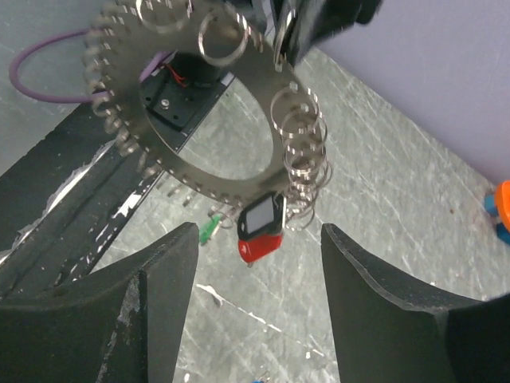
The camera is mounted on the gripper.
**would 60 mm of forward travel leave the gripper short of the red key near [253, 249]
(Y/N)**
N

